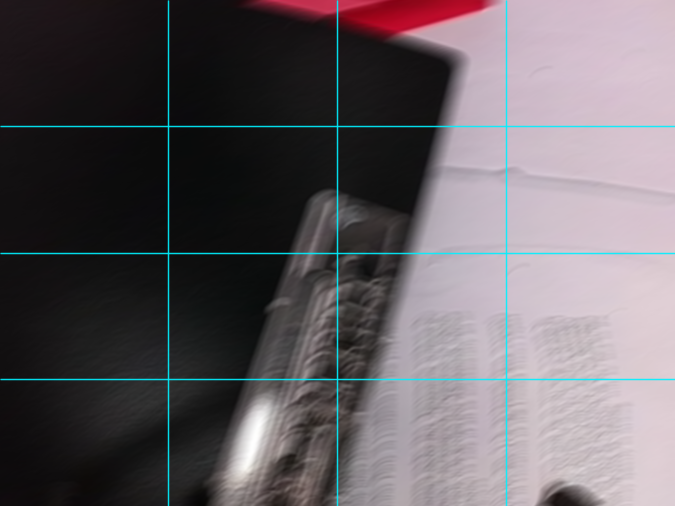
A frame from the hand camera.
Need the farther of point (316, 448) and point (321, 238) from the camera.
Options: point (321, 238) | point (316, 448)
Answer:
point (321, 238)
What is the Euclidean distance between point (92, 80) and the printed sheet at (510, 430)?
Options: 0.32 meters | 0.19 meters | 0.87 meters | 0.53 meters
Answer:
0.19 meters
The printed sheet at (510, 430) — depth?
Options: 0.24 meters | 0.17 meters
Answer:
0.17 meters
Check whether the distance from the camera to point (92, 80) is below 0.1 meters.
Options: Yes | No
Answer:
No
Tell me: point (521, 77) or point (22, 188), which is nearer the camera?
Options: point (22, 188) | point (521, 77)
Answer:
point (22, 188)
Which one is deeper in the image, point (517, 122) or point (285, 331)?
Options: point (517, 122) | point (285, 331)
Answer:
point (517, 122)
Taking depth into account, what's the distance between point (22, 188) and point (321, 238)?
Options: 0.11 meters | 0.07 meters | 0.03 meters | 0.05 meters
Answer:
0.11 meters
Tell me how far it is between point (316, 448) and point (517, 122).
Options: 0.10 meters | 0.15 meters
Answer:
0.15 meters
